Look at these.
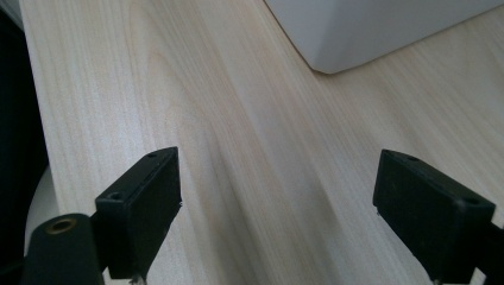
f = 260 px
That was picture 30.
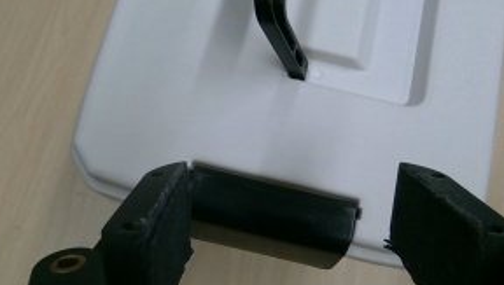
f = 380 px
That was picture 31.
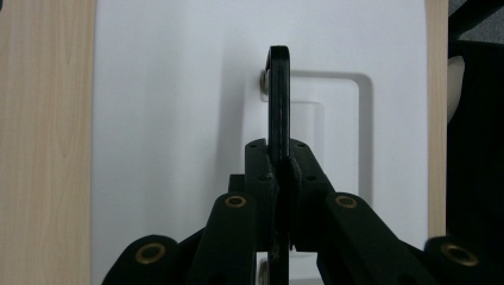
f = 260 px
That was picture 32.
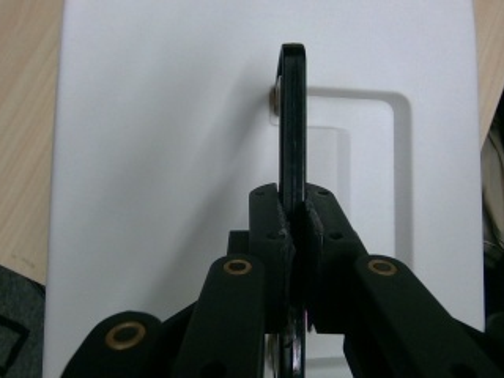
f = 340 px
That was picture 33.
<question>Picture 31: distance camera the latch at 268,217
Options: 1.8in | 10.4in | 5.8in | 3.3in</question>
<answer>5.8in</answer>
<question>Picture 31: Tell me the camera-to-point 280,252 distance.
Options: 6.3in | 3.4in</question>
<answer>6.3in</answer>
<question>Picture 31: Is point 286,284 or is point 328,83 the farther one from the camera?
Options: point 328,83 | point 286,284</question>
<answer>point 286,284</answer>
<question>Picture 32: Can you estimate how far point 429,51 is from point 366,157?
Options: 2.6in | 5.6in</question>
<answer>5.6in</answer>
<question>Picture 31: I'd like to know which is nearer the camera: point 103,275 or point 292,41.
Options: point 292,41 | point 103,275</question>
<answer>point 103,275</answer>
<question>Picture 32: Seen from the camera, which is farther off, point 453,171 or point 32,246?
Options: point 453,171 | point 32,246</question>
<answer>point 453,171</answer>
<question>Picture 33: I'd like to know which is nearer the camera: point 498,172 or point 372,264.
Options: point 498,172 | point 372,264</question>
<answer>point 372,264</answer>
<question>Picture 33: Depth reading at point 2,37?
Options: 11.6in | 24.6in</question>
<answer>11.6in</answer>
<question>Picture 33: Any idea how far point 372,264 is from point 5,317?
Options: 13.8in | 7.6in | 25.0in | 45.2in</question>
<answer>45.2in</answer>
